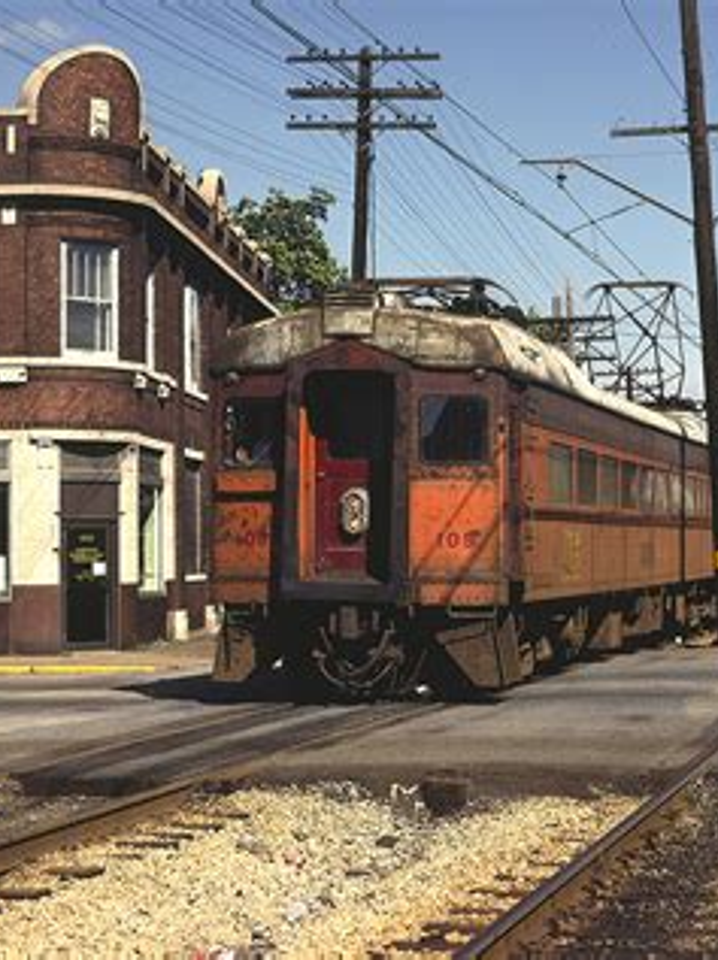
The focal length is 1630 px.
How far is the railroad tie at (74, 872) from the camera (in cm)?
787.1
